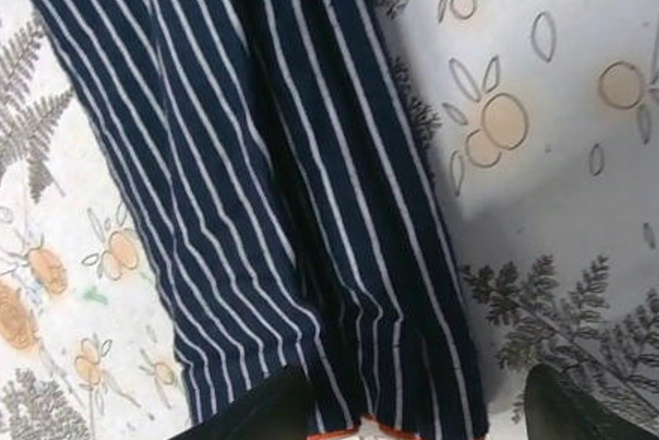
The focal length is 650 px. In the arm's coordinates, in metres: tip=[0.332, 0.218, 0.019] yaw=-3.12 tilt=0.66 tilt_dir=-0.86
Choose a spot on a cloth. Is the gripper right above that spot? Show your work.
Cloth: at (212, 29)
Where the gripper would land: (430, 365)
Error right in the image ≈ -0.052 m
Error up in the image ≈ 0.076 m
Image right, in the arm's axes = (cos(yaw), sin(yaw)) = (cos(-3.12), sin(-3.12)) = (-1.000, -0.022)
Image up, in the arm's axes = (-sin(yaw), cos(yaw)) = (0.022, -1.000)
Move = error right × image right + error up × image up = -0.052 × (-1.000, -0.022) + 0.076 × (0.022, -1.000) = (0.054, -0.075) m
Target = tip + move = (0.332, 0.218) + (0.054, -0.075) = (0.386, 0.143) m
Distance to move = √(0.054² + (-0.075)²) = 0.092 m
Lined up (within 0.02 m)? 0.092 ≥ 0.02, so no
